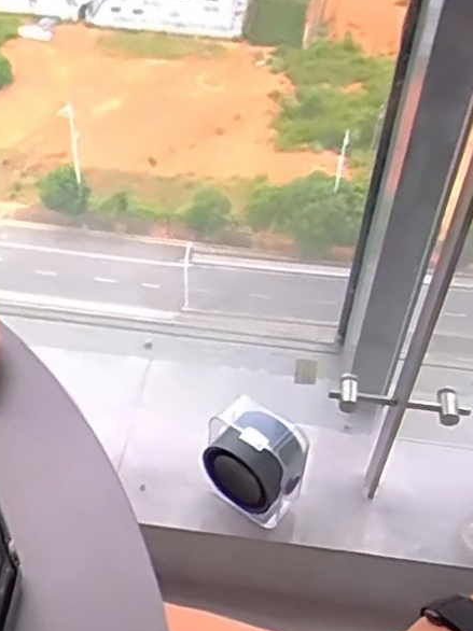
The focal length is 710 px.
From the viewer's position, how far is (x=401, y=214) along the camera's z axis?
132.4 cm

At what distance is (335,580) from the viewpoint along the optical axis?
99.2 centimetres

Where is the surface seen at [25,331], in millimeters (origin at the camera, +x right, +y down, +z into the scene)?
(-351, 26, 1168)

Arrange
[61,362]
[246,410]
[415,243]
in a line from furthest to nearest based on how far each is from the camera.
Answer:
[415,243], [61,362], [246,410]

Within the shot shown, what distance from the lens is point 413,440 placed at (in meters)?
0.98

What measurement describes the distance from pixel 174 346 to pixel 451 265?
54.0cm

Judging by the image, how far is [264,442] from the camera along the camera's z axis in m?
0.90

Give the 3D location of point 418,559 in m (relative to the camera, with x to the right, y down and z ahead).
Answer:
(0.249, 0.334, 0.951)

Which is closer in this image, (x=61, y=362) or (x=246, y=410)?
(x=246, y=410)

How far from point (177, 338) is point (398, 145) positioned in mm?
511

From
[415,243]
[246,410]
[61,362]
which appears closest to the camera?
[246,410]

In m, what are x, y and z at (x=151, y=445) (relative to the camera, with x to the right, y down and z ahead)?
(-0.131, 0.200, 1.072)

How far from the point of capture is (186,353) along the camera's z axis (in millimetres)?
1230

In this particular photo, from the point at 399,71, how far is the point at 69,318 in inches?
26.51

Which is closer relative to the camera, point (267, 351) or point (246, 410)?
point (246, 410)

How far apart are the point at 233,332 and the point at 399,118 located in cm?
46.2

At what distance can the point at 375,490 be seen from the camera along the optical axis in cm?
99.4

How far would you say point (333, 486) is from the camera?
1.05 m

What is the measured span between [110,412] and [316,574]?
391 mm

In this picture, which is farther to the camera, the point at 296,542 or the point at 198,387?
the point at 198,387

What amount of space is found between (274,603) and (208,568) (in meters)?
0.12

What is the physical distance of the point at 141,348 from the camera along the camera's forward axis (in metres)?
1.22

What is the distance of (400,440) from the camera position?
0.99 m
